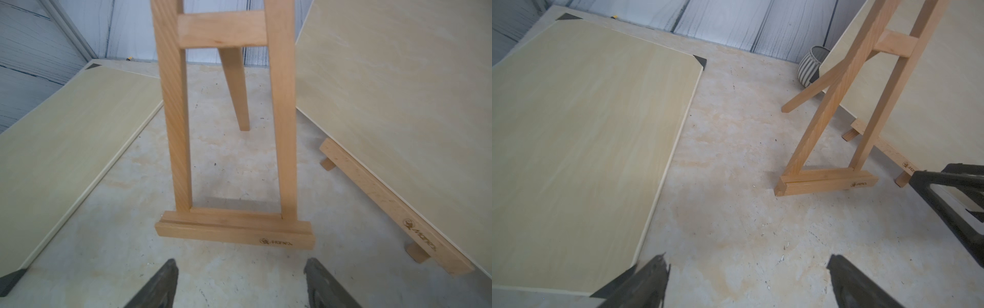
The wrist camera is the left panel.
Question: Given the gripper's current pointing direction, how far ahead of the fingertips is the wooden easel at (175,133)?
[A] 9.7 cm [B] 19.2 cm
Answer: [A] 9.7 cm

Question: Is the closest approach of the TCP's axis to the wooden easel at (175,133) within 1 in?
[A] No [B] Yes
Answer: [A] No

